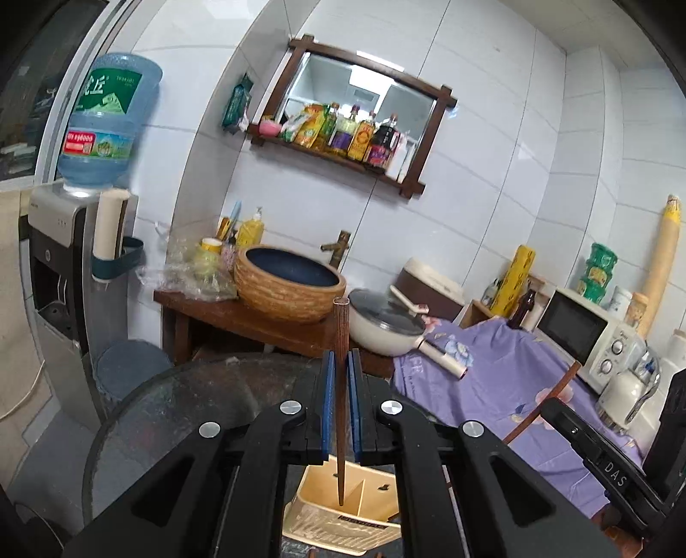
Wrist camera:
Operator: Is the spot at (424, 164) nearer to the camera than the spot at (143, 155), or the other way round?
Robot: The spot at (143, 155), by the look of it.
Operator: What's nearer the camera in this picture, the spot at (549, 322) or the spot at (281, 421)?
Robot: That would be the spot at (281, 421).
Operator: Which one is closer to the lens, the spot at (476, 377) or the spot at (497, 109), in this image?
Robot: Should be the spot at (476, 377).
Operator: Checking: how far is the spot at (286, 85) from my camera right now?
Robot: It's about 84.6 centimeters away.
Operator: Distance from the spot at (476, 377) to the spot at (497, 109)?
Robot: It comes to 125.0 centimeters.
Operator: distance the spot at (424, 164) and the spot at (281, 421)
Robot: Roughly 114.3 centimeters in a straight line.
